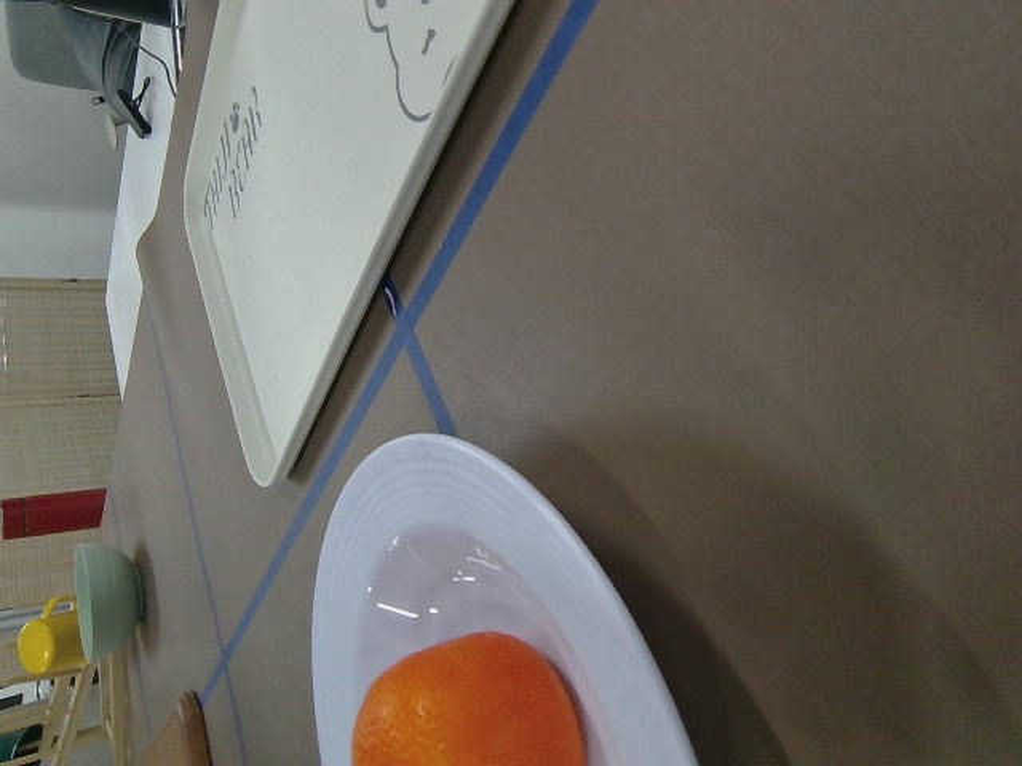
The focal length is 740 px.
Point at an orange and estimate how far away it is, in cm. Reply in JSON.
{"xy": [473, 701], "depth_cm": 20.0}
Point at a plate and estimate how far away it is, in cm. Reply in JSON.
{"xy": [444, 546], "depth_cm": 24.8}
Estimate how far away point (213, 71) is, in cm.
48.7
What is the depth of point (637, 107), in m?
0.200
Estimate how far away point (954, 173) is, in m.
0.138
